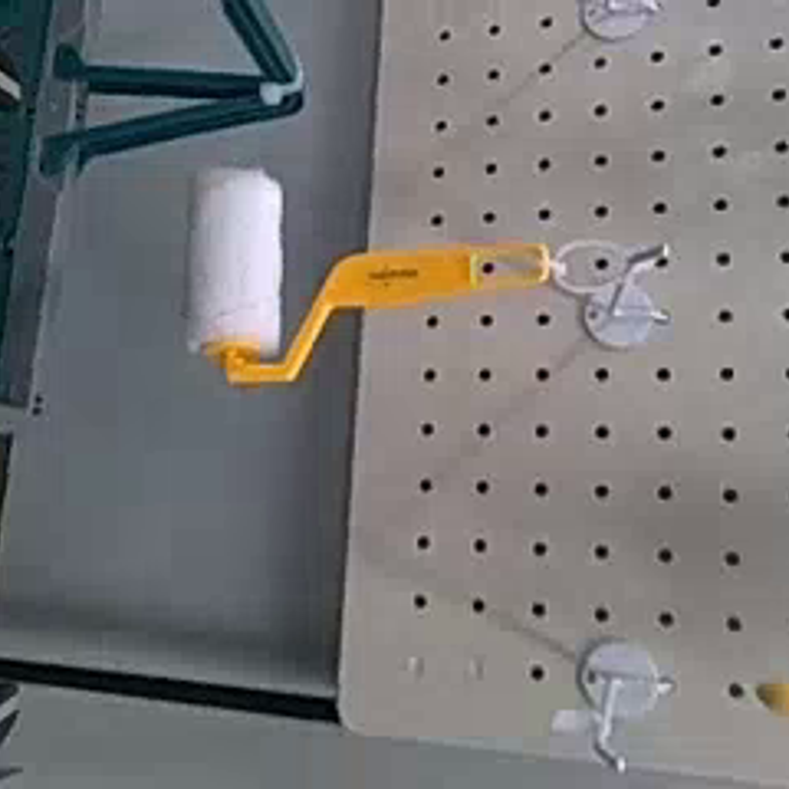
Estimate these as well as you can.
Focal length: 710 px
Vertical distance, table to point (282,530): 0 mm
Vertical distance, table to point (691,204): 32 mm
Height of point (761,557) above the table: 32 mm
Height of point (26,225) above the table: 158 mm
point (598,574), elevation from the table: 34 mm
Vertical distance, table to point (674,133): 32 mm
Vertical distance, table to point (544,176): 33 mm
